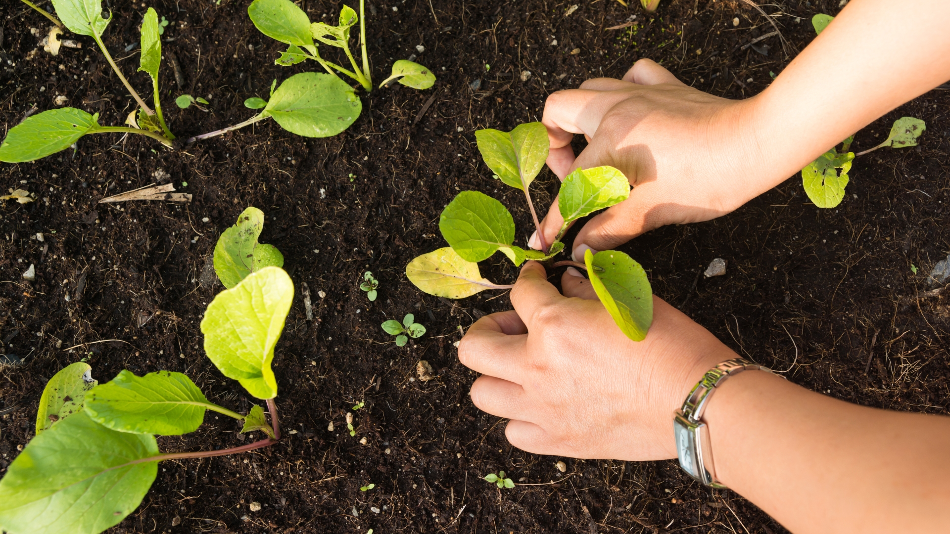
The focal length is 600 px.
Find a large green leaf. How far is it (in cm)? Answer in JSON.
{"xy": [148, 404], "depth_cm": 29.1}
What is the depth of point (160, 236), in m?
0.38
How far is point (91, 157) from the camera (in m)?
0.39
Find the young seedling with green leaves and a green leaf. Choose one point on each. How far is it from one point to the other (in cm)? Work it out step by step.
Young seedling with green leaves: pixel (496, 231), depth ≈ 32.2 cm
Green leaf: pixel (249, 329), depth ≈ 26.4 cm
Offset across the image ≈ 12.0 cm
Depth offset = 32.2 - 26.4 = 5.8 cm
Total distance = √(offset across the image² + depth offset²) = √(12.0² + 5.8²) = 13.3 cm
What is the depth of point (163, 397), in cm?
30.0
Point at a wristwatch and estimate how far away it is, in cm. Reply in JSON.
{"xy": [696, 427], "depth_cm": 25.5}
